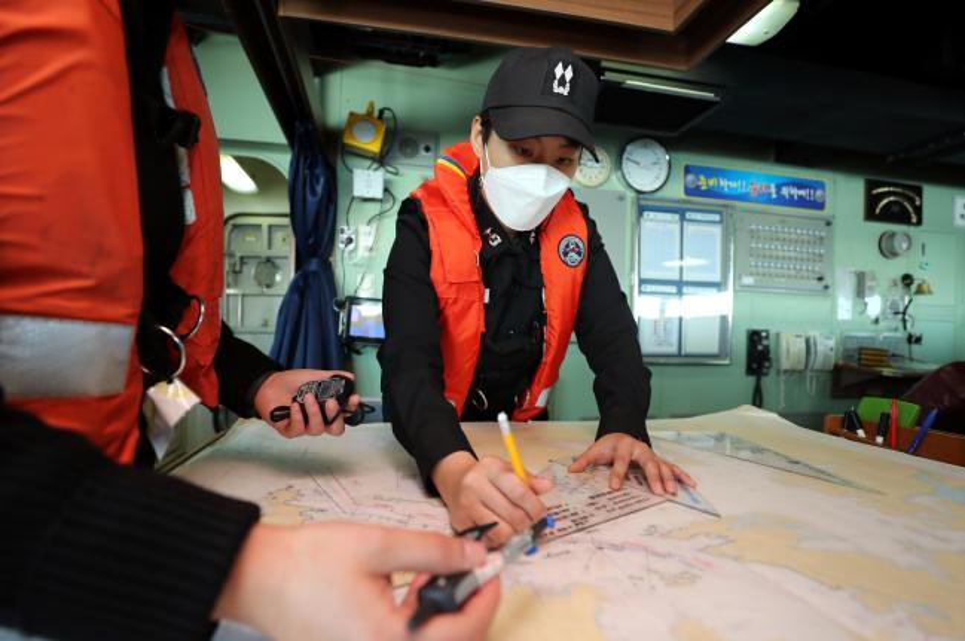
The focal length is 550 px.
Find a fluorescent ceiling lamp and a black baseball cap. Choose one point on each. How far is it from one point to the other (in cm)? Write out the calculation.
Fluorescent ceiling lamp: pixel (660, 85), depth: about 190.9 cm
Black baseball cap: pixel (543, 95), depth: about 95.1 cm
Difference in the image plane: about 66.7 cm
Depth difference = 190.9 - 95.1 = 95.8 cm
Straight-line distance = sqrt(difference in the image plane^2 + depth difference^2) = sqrt(66.7^2 + 95.8^2) = 116.7 cm
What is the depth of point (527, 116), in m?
0.946
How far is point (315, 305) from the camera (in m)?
2.101
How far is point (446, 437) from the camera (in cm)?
75.1
